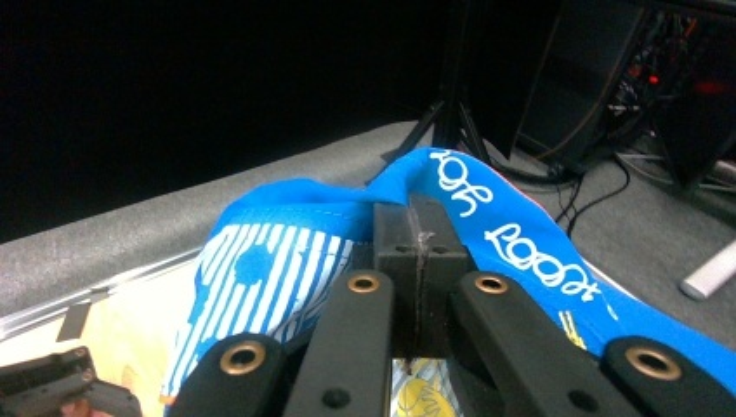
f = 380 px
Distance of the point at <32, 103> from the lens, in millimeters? 800 mm
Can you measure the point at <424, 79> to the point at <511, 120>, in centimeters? 37.8 cm
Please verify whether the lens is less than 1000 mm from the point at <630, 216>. No
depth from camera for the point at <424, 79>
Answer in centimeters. 139.5 cm
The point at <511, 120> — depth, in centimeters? 145.7 cm
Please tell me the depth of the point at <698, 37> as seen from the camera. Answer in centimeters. 142.0 cm
